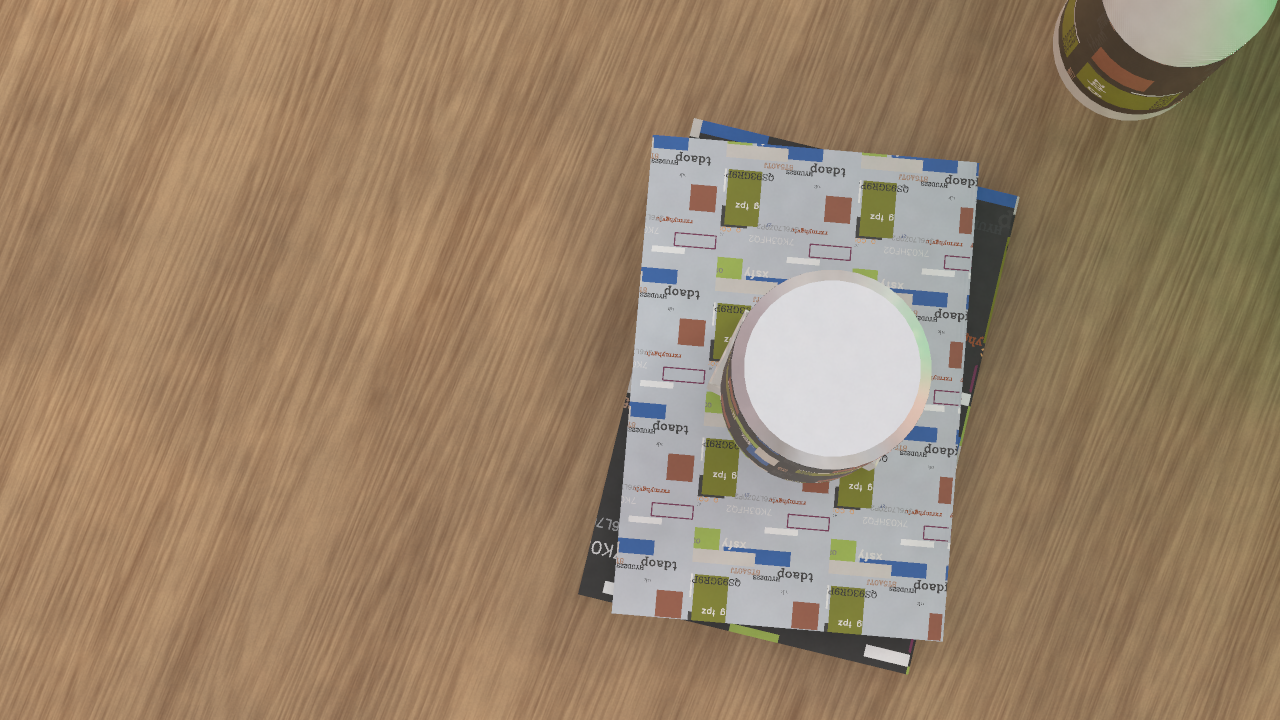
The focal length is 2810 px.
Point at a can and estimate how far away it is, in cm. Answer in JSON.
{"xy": [825, 376], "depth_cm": 92.0}
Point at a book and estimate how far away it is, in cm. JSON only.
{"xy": [682, 446], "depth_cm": 107.1}
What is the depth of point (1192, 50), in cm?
98.0
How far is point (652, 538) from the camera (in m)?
1.068
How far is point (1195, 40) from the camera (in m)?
0.975
